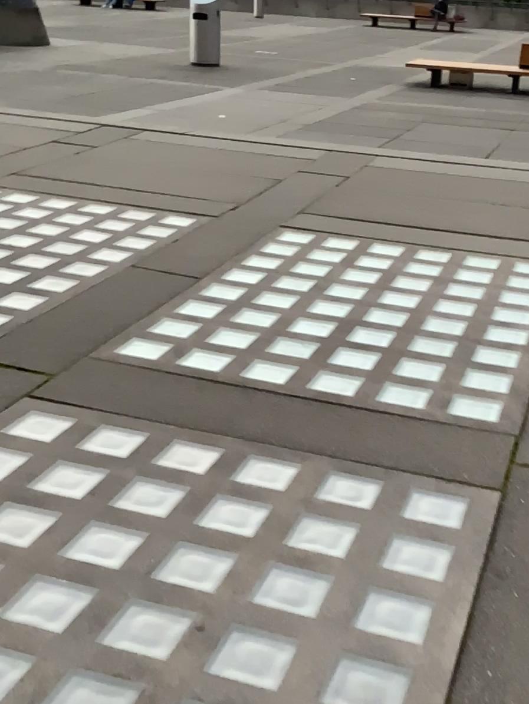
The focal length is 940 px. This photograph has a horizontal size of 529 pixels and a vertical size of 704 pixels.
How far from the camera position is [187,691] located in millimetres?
2027

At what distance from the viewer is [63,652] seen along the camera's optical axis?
215 cm

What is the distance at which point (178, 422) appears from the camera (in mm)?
3248

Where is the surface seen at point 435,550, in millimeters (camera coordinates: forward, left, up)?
(2562, -472, -549)

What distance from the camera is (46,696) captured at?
201cm

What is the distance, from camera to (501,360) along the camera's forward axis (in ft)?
12.6

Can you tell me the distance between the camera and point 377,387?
3559 millimetres

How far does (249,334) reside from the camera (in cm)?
401

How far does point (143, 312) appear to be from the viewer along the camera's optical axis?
4.22 metres

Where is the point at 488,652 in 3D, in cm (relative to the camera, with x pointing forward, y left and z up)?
(216, -53, -71)

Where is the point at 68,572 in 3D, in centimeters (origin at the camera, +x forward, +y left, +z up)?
(243, 51, -57)

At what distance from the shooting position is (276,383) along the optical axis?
357cm

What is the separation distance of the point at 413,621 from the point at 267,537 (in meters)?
0.52
